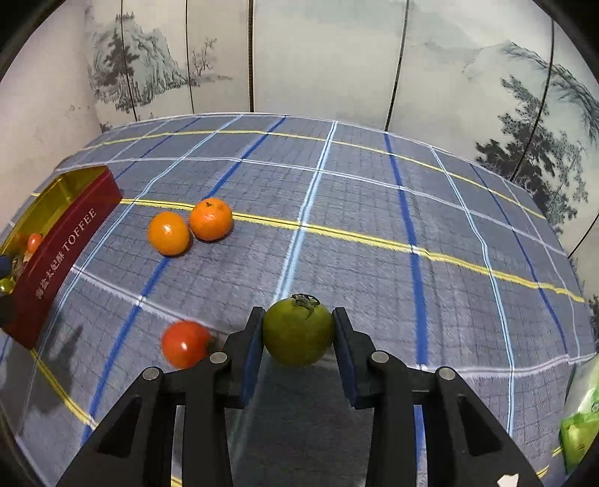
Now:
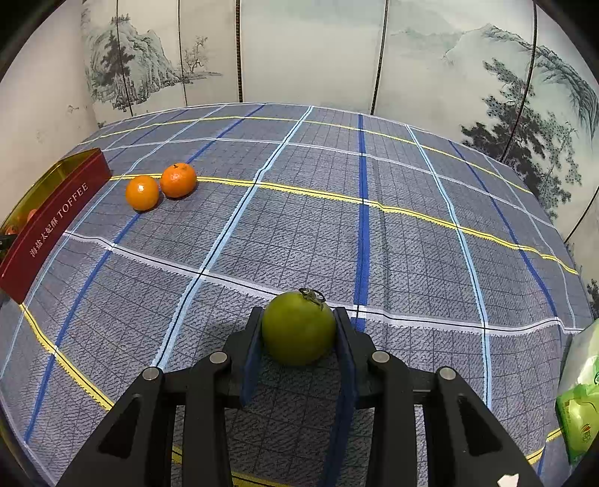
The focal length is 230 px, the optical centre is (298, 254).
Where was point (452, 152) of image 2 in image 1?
[475, 179]
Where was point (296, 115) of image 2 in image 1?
[322, 134]
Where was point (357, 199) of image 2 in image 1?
[406, 247]
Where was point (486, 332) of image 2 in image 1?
[512, 374]
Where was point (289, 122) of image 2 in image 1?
[317, 142]
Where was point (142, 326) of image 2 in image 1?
hidden
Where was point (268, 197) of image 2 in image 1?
[319, 244]
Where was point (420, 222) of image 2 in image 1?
[462, 270]
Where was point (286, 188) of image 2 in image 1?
[336, 233]
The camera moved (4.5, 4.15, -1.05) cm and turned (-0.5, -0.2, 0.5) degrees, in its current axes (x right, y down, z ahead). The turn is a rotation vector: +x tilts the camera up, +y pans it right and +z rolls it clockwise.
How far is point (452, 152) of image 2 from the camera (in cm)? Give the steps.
Match in image 1: (475, 179)
Lens distortion: too large to triangulate
Estimated depth ≈ 33.1 cm
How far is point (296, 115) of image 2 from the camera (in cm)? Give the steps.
Match in image 1: (322, 134)
Lens distortion: too large to triangulate
Estimated depth ≈ 37.1 cm
